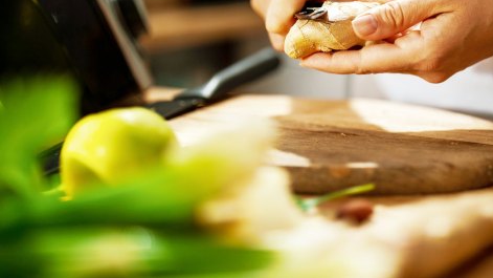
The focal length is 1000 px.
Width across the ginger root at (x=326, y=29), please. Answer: To grasp the ginger root at (x=326, y=29), the gripper must open about 36 mm.
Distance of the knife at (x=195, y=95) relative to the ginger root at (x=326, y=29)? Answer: The real-world distance between the ginger root at (x=326, y=29) and the knife at (x=195, y=95) is approximately 171 mm.
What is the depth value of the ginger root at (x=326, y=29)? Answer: The distance between the camera and the ginger root at (x=326, y=29) comes out to 789 mm.
